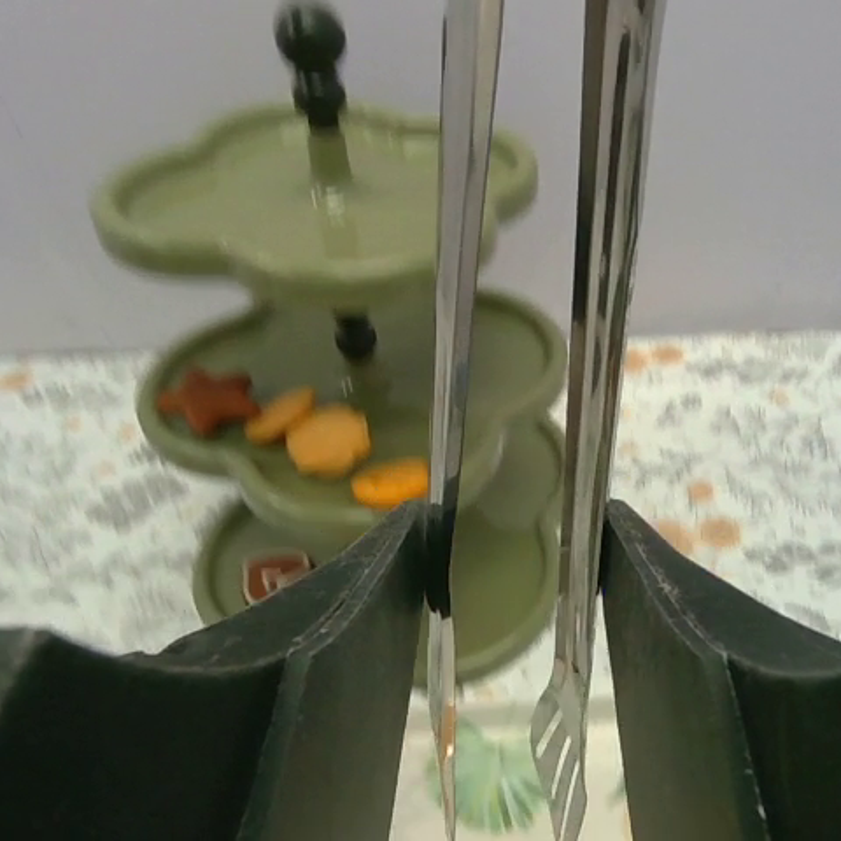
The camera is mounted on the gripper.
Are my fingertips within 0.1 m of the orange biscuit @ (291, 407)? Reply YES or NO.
NO

